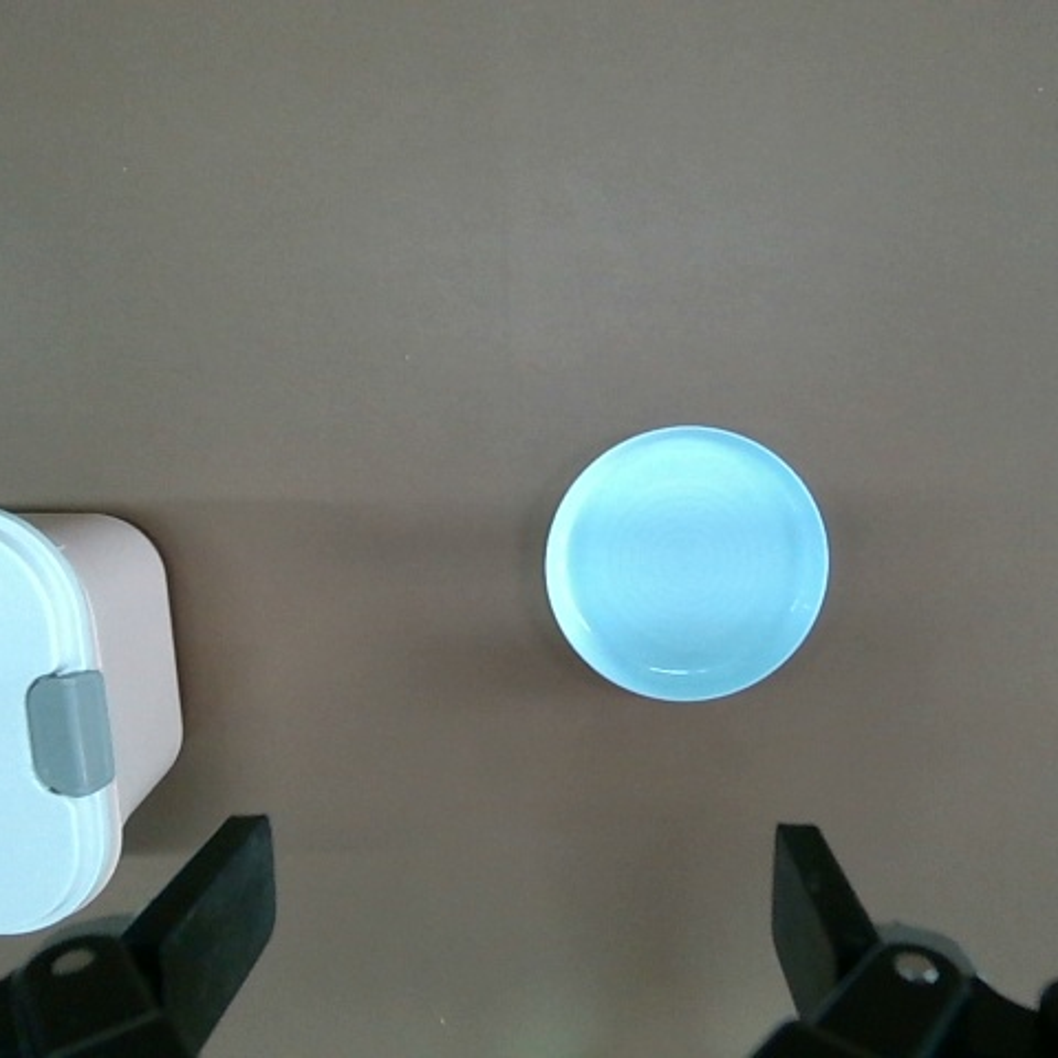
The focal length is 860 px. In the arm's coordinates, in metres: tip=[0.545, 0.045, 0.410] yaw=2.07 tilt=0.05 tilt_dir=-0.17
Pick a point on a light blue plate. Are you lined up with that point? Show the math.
Light blue plate: at (686, 541)
Spot straight below the gripper: (585, 525)
Gap right in the picture ~ 0.068 m
Gap up in the picture ~ -0.012 m
Picture right, in the arm's axes = (cos(yaw), sin(yaw)) = (cos(2.07), sin(2.07)) = (-0.479, 0.878)
Picture up, in the arm's axes = (-sin(yaw), cos(yaw)) = (-0.878, -0.479)
Move = gap right * picture right + gap up * picture up = 0.068 * (-0.479, 0.878) + (-0.012) * (-0.878, -0.479) = (-0.022, 0.065) m
Target = tip + move = (0.545, 0.045) + (-0.022, 0.065) = (0.523, 0.110) m
Distance to move = sqrt((-0.022)**2 + 0.065**2) = 0.069 m
Lined up (within 0.02 m)? 0.069 >= 0.02, so no
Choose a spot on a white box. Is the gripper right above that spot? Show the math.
White box: at (25, 651)
Spot straight below the gripper: (585, 525)
Gap right in the picture ~ -0.282 m
Gap up in the picture ~ -0.041 m
Picture right, in the arm's axes = (cos(yaw), sin(yaw)) = (cos(2.07), sin(2.07)) = (-0.479, 0.878)
Picture up, in the arm's axes = (-sin(yaw), cos(yaw)) = (-0.878, -0.479)
Move = gap right * picture right + gap up * picture up = -0.282 * (-0.479, 0.878) + (-0.041) * (-0.878, -0.479) = (0.171, -0.228) m
Target = tip + move = (0.545, 0.045) + (0.171, -0.228) = (0.716, -0.183) m
Distance to move = sqrt(0.171**2 + (-0.228)**2) = 0.285 m
Lined up (within 0.02 m)? 0.285 >= 0.02, so no
